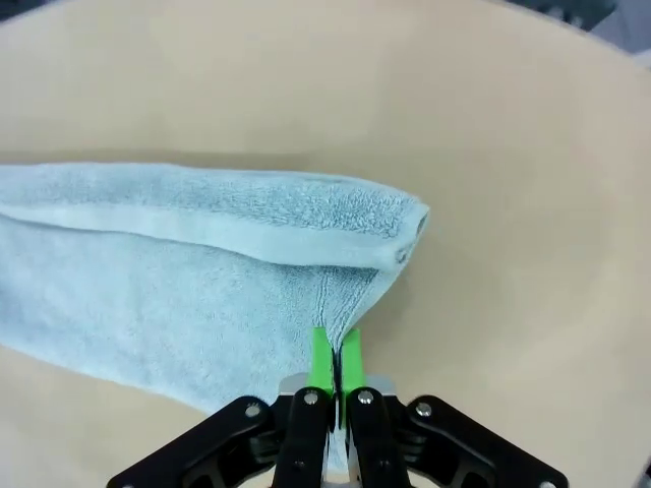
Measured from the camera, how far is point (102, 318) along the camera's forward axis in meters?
0.207

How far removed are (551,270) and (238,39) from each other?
0.252m

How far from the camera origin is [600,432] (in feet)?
0.827

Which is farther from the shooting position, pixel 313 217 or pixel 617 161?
pixel 617 161

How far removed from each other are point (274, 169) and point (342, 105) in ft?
0.178

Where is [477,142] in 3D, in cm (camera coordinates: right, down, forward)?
(9.1, -6.6, 20.4)

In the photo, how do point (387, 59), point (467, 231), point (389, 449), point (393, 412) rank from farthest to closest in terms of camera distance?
point (467, 231) → point (387, 59) → point (393, 412) → point (389, 449)

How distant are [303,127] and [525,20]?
0.168m

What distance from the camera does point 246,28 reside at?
0.191 metres

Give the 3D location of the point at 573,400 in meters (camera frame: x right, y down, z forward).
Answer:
(0.206, 0.125, 0.243)

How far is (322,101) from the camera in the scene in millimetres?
200

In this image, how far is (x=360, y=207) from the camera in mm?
164

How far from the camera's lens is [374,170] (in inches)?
8.20

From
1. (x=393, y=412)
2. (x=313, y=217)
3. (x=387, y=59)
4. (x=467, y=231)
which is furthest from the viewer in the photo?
(x=467, y=231)

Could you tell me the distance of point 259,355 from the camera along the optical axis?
0.652 ft

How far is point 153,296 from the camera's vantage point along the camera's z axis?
202 millimetres

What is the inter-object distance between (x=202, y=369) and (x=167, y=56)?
0.196 meters

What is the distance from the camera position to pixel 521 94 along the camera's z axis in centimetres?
19.7

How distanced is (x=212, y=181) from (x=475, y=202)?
6.02 inches

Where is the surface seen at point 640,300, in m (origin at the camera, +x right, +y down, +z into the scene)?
(0.260, 0.041, 0.225)

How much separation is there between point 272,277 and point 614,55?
0.962ft

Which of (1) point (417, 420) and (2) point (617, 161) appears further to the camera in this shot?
(2) point (617, 161)

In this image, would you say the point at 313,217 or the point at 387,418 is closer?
the point at 387,418
